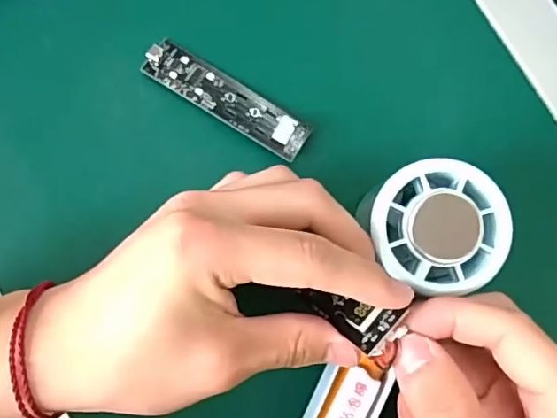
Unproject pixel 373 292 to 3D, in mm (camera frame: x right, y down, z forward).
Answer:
(35, 31, 205)

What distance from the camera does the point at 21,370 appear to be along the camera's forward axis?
197mm

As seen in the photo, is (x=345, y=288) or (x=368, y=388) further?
(x=368, y=388)

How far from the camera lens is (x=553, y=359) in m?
0.201

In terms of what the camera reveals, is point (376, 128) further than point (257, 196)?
Yes

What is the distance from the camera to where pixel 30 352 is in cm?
20.0

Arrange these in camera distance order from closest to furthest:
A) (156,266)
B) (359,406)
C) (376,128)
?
1. (156,266)
2. (359,406)
3. (376,128)

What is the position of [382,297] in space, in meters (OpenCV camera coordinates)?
(0.038, 0.032, 0.206)

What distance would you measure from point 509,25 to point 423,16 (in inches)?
2.28

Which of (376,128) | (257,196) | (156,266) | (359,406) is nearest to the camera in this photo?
(156,266)

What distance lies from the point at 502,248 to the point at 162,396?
149mm

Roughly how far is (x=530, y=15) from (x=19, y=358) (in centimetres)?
32.1

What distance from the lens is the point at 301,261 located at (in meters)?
0.193

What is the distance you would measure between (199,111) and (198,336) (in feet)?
0.423

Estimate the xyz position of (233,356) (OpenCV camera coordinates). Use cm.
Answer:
(-1.7, 5.4, 20.1)

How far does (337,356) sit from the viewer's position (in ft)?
0.725

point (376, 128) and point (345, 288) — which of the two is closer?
point (345, 288)

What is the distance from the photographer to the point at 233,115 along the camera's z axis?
28.3 centimetres

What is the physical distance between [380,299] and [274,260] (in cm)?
4.4

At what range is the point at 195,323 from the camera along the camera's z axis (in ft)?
0.640

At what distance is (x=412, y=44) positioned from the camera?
0.317m

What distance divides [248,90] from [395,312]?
0.140 meters

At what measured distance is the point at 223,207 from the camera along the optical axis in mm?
206
